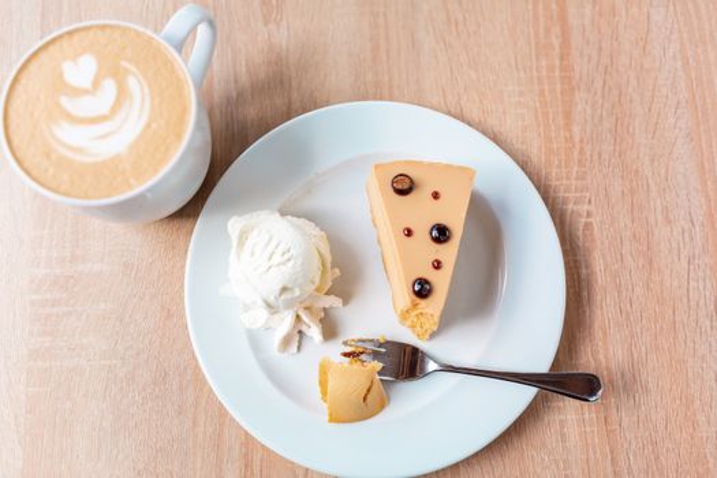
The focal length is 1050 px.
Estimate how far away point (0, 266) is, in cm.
58.4
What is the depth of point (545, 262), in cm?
57.1
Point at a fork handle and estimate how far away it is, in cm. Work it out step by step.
Location: (544, 381)
Edges: (439, 368), (601, 388)
Apparent size = sqrt((601 - 439)^2 + (388 - 368)^2) = 163 px
Physical size: about 8.7 cm
Depth = focal length * physical size / apparent size = 1050 * 8.7 / 163 = 56.0 cm
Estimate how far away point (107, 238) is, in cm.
58.5
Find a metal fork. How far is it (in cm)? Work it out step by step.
Location: (422, 363)
Edges: (343, 342), (600, 391)
Apparent size = sqrt((600 - 343)^2 + (391 - 342)^2) = 262 px
Physical size: about 13.9 cm
Depth = focal length * physical size / apparent size = 1050 * 13.9 / 262 = 55.7 cm
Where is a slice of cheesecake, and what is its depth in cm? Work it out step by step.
Location: (419, 234)
Edges: (419, 161), (421, 339)
Apparent size = sqrt((421 - 419)^2 + (339 - 161)^2) = 178 px
Physical size: about 9.6 cm
Depth = focal length * physical size / apparent size = 1050 * 9.6 / 178 = 56.6 cm
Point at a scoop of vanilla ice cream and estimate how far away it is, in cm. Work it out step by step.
Location: (282, 275)
Edges: (261, 211), (297, 348)
Apparent size = sqrt((297 - 261)^2 + (348 - 211)^2) = 142 px
Physical size: about 7.6 cm
Depth = focal length * physical size / apparent size = 1050 * 7.6 / 142 = 56.2 cm
